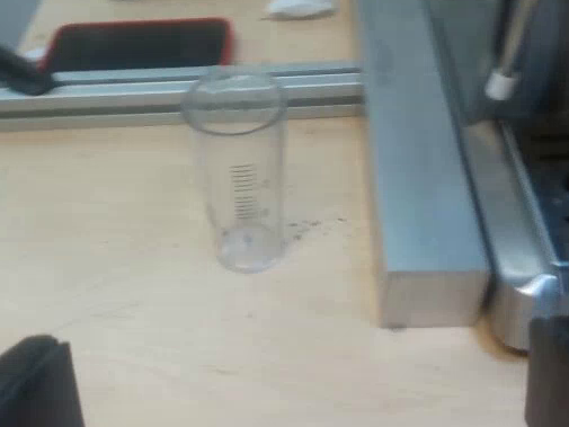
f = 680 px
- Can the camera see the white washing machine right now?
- no
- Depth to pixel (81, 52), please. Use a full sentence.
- From where the picture was taken, pixel (81, 52) is about 21.6 inches away.
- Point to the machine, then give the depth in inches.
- (541, 213), 13.4 inches
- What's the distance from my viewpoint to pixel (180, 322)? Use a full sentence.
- The camera is separated from pixel (180, 322) by 15.0 inches.
